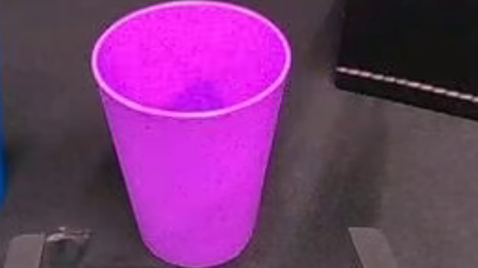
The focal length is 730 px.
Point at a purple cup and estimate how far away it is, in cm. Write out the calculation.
Position in the image: (189, 74)
Endpoints: (150, 248), (204, 0)
Span in the image = sqrt((204 - 150)**2 + (248 - 0)**2) = 254 px
Actual span ~ 9.2 cm
Distance = focal length * actual span / span in the image = 730 * 9.2 / 254 = 26.4 cm
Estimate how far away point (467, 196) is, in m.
0.285
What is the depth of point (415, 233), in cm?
27.1
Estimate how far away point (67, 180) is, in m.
0.305
